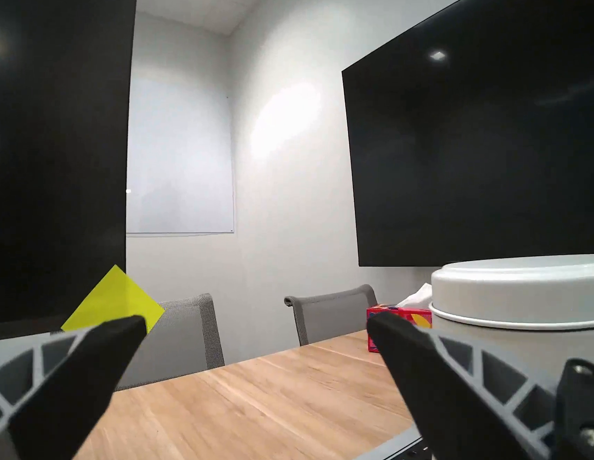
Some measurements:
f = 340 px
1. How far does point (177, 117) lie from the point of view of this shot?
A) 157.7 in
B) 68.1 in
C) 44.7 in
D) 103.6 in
D
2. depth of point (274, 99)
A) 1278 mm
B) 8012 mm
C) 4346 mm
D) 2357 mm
D
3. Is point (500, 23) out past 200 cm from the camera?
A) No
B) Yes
A
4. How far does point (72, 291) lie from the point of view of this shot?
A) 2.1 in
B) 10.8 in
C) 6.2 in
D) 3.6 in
B
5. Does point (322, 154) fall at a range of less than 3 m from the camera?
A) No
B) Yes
B
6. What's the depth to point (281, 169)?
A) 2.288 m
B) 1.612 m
A
